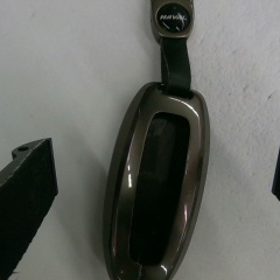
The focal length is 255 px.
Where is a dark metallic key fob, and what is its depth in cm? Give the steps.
Pixel: (155, 193)
Edge pixels: (119, 133), (207, 150)
Size in the image = √((207 - 119)² + (150 - 133)²) = 90 px
Real size ≈ 3.9 cm
Depth = focal length × real size / size in the image = 255 × 3.9 / 90 = 11.1 cm
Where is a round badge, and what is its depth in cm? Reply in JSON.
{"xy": [172, 18], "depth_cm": 11.9}
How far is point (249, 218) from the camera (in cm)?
12.3
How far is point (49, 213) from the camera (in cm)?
12.0
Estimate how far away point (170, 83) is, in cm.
11.2
